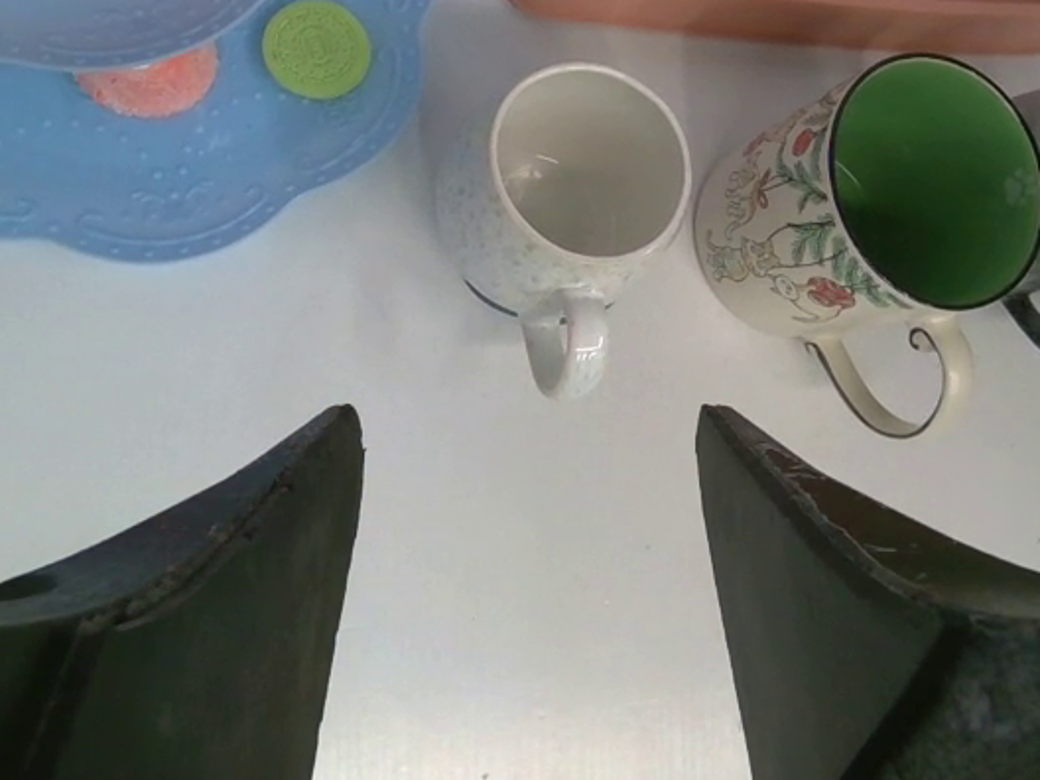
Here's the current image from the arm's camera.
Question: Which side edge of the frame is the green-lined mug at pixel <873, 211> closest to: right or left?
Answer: Right

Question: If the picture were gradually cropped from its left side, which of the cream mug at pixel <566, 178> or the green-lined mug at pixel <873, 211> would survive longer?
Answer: The green-lined mug

